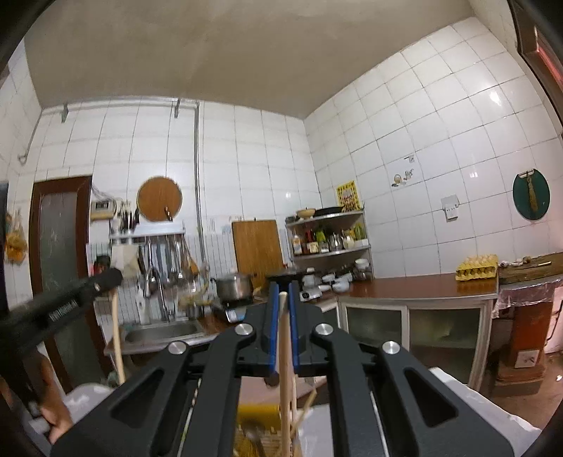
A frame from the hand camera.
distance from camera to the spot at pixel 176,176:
1.57 metres.
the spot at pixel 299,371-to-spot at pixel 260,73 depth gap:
1.53 metres.
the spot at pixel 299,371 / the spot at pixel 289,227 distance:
2.00 metres.
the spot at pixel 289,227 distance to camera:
2.07 metres.
